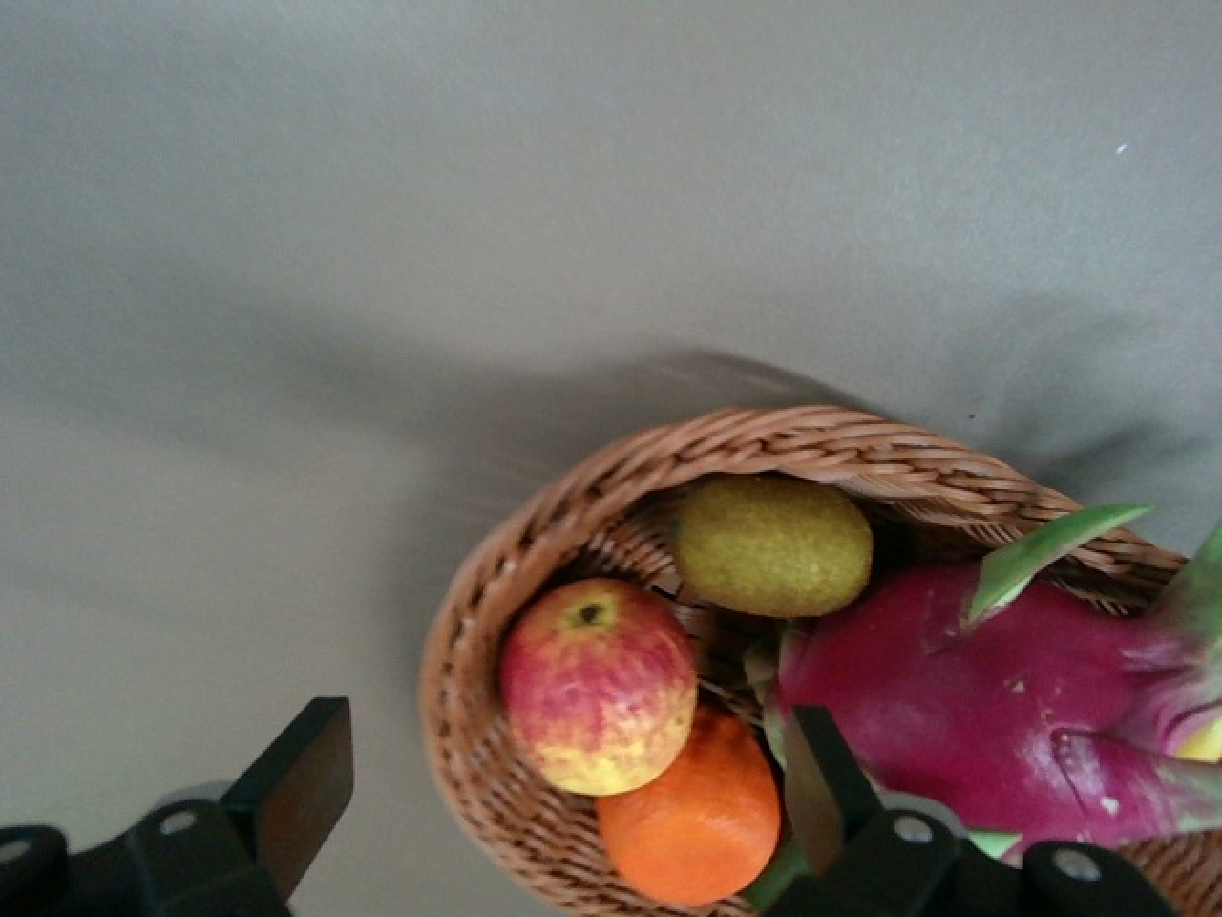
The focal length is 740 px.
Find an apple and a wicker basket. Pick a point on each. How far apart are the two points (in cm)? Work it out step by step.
Apple: pixel (596, 660), depth ≈ 24.1 cm
Wicker basket: pixel (923, 486), depth ≈ 22.6 cm
Offset across the image ≈ 11.5 cm
Depth offset = 24.1 − 22.6 = 1.5 cm
Distance = √(offset across the image² + depth offset²) = √(11.5² + 1.5²) = 11.6 cm
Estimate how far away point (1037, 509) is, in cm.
22.9
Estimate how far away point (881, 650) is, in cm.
22.9
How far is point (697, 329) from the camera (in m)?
0.268
